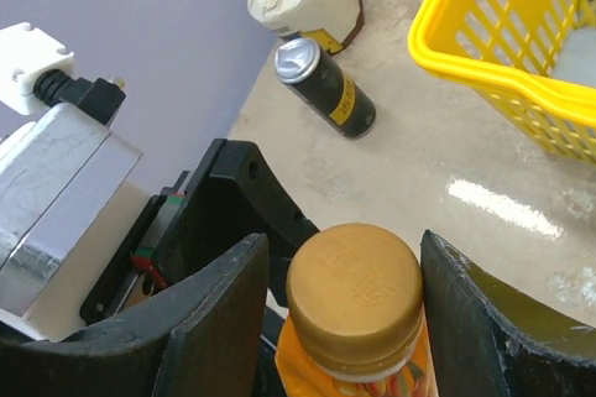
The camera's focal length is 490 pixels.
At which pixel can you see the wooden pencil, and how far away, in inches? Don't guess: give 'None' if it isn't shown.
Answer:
None
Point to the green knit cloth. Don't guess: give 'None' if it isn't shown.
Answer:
None
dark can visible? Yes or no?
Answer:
yes
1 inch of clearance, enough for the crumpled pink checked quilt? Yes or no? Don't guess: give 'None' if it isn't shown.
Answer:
None
